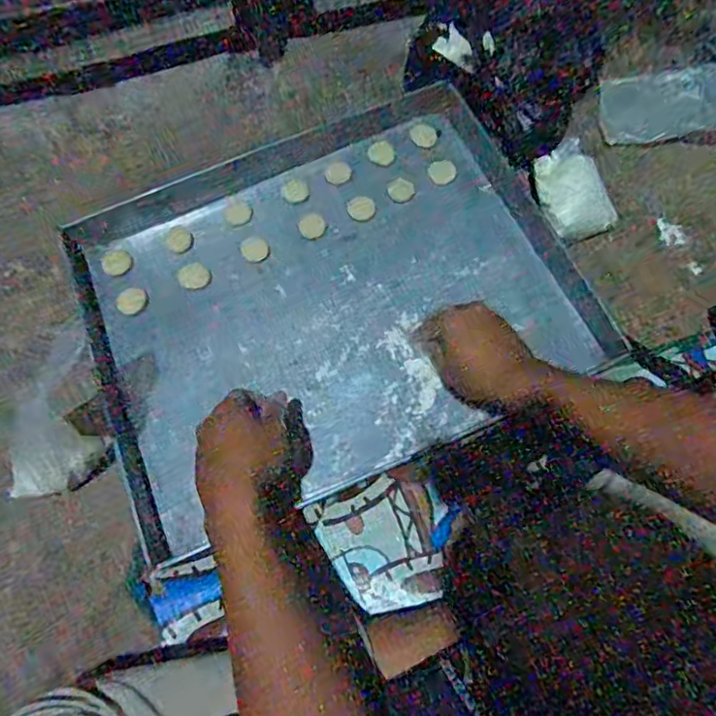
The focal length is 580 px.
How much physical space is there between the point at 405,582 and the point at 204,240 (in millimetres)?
458

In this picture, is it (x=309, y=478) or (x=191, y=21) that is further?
(x=191, y=21)

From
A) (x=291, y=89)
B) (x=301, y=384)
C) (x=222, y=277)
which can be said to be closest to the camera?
(x=301, y=384)

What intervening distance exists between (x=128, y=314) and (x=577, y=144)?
563mm

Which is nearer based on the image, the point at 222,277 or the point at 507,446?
the point at 507,446

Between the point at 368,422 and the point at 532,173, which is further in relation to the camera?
the point at 532,173

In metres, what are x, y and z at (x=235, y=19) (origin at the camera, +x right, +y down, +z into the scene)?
(-0.161, -0.444, 0.762)

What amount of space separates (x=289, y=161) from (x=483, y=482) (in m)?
0.496

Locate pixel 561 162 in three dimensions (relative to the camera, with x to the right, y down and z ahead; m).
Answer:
(0.240, -0.231, 0.687)

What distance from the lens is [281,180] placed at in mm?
730

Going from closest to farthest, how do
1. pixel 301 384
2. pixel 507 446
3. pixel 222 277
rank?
pixel 507 446, pixel 301 384, pixel 222 277

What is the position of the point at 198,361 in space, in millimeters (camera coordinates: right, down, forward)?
(-178, 4, 648)

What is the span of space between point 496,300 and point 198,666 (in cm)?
46.8

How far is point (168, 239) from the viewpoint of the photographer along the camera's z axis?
71.8cm

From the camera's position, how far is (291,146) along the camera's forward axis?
2.593 feet

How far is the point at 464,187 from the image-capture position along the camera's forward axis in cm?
71.1

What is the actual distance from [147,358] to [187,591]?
0.819 ft

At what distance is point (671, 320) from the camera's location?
648mm

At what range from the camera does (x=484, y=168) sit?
0.708m

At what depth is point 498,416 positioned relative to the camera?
1.925ft

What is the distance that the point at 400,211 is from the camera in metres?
0.714

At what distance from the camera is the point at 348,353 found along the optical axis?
651mm

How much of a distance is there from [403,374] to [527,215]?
0.789 feet
